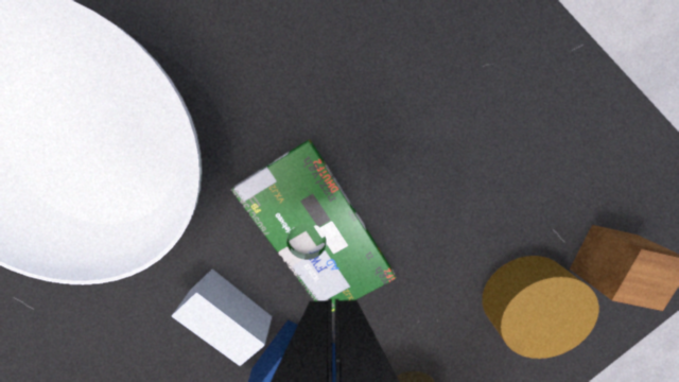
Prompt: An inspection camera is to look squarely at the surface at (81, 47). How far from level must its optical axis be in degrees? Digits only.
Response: 52

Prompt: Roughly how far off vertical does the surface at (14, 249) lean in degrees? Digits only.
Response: 24

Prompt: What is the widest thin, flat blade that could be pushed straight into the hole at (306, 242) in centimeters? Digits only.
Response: 2

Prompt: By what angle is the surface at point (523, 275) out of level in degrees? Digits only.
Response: 90

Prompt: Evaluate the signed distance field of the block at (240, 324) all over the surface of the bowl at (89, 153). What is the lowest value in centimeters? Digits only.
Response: 3

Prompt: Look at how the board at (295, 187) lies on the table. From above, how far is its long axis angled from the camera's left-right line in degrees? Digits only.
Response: 59

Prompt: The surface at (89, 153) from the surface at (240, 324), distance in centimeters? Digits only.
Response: 11

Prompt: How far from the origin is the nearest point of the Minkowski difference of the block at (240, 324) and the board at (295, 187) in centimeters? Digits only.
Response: 3

